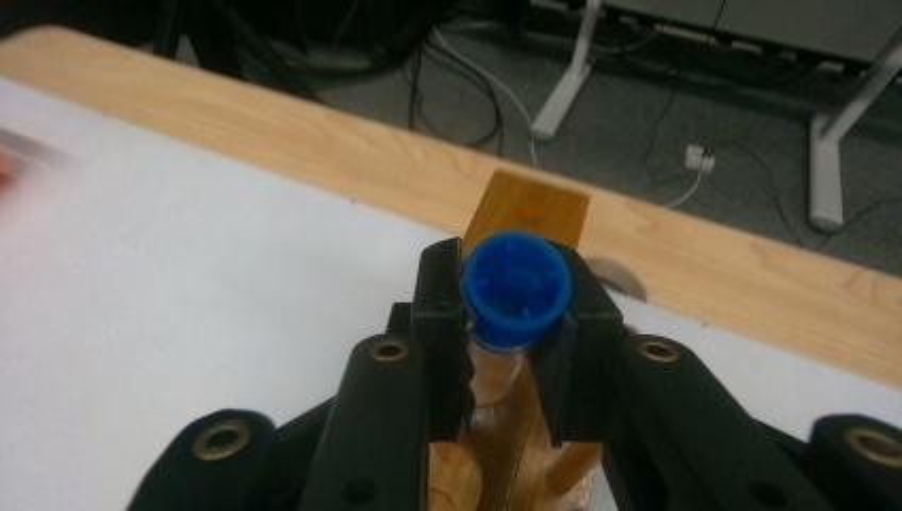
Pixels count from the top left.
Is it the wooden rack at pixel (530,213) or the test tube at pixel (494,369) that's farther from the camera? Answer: wooden rack
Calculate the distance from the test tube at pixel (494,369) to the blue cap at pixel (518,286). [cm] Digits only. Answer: 1.6
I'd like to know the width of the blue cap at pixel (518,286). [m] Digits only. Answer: 0.018
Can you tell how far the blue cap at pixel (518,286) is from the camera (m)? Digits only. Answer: 0.086
